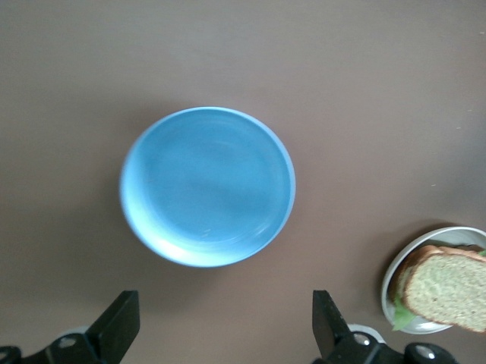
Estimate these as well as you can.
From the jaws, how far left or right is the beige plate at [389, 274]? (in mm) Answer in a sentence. Lining my fingers up with the beige plate at [389, 274] takes a sideways move of 226 millimeters right.
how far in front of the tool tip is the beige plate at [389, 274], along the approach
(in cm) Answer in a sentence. Depth-wise, along the approach, the beige plate at [389, 274] lies in front of the fingers by 27.0 centimeters.
